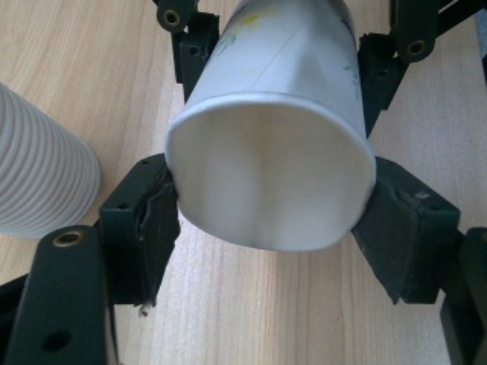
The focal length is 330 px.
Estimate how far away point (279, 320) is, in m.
0.178
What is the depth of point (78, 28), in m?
0.262
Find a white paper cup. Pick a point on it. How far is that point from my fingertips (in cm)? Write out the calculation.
Where the fingertips would meet: pixel (271, 204), depth ≈ 11.4 cm
White paper cup: pixel (268, 155), depth ≈ 8.6 cm
Ahead = object depth - fingertip depth = 8.6 - 11.4 = -2.8 cm
Right of the fingertips ≈ -0.3 cm
Down from the fingertips ≈ -1.4 cm
Distance = √(ahead² + right² + down²) = √((-2.8)² + (-0.3)² + (-1.4)²) = 3.1 cm
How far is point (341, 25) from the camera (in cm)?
10.1
